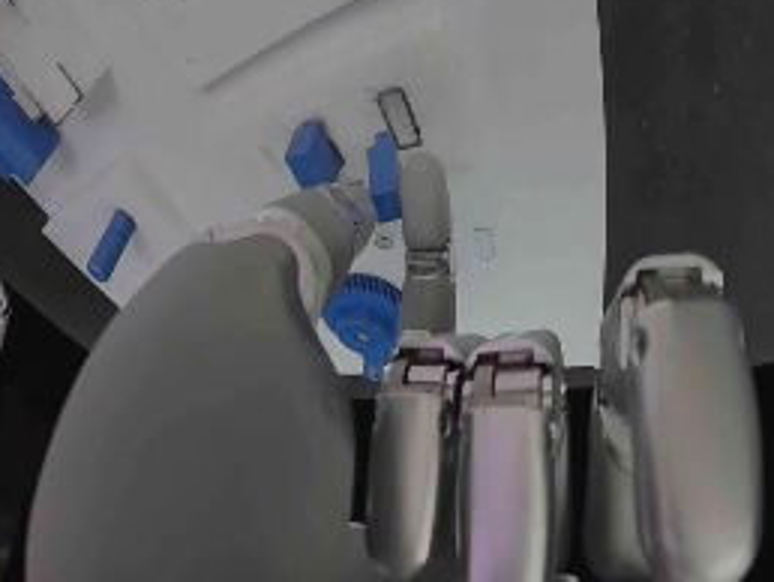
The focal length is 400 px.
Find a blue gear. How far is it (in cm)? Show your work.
Location: (361, 316)
Opposite edges: (352, 348), (385, 281)
Span in pixels = √((385 - 352)² + (348 - 281)²) = 75 px
Actual span ≈ 4.3 cm
Distance = focal length × actual span / span in pixels = 400 × 4.3 / 75 = 22.9 cm
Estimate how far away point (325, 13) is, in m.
0.130
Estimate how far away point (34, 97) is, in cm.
16.5
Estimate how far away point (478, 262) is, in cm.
20.4
